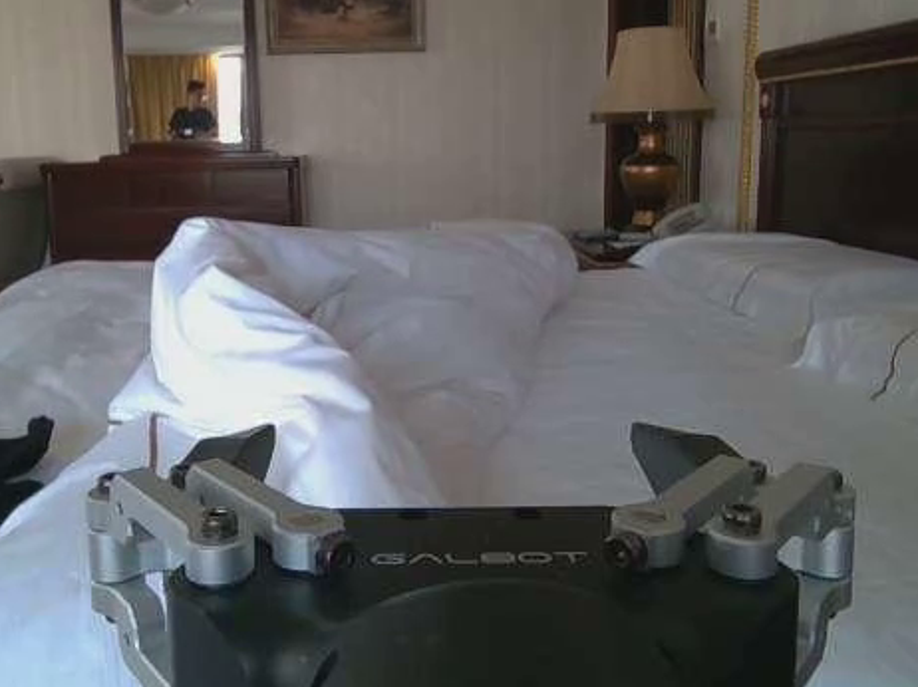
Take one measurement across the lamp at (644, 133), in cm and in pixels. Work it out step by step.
Real span ≈ 59.4 cm
Edge pixels: (626, 192), (679, 28)
Span in the image = √((679 − 626)² + (192 − 28)²) = 172 px
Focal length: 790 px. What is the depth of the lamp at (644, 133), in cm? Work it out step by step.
Depth = focal length × real span / span in the image = 790 × 59.4 / 172 = 272.8 cm
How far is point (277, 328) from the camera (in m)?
0.554
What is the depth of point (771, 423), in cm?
105.0
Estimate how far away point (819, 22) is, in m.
2.131
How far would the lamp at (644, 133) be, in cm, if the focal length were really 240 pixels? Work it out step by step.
Depth = focal length × real span / span in the image = 240 × 59.4 / 172 = 82.9 cm
